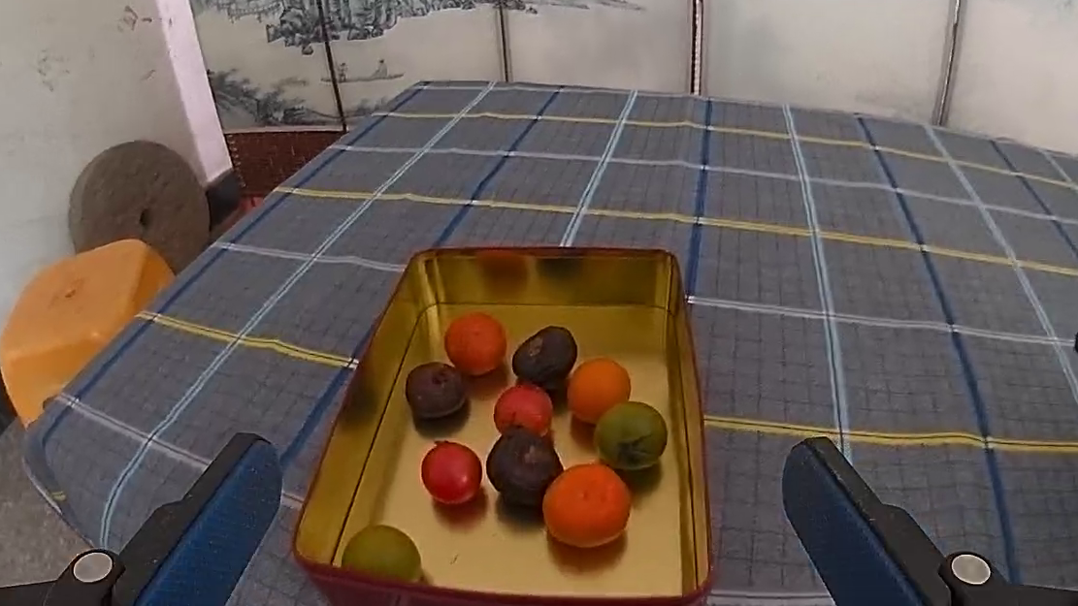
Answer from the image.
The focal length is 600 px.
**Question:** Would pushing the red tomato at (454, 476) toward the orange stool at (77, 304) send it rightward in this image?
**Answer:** no

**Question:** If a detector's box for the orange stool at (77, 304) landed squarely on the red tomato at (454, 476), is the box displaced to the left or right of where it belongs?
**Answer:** right

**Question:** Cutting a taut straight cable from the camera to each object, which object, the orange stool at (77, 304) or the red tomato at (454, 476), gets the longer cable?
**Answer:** the orange stool

